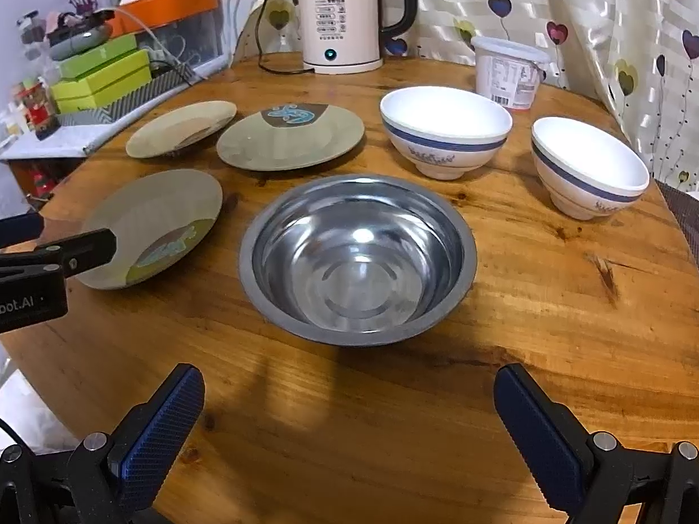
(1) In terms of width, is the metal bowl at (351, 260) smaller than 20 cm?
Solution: Yes.
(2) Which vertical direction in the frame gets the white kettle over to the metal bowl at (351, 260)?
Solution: down
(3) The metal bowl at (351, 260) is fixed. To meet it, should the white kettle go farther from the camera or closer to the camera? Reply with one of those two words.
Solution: closer
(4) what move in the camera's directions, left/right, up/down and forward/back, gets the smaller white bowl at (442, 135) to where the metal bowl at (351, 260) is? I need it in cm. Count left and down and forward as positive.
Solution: [+6.5, +8.9, +0.0]
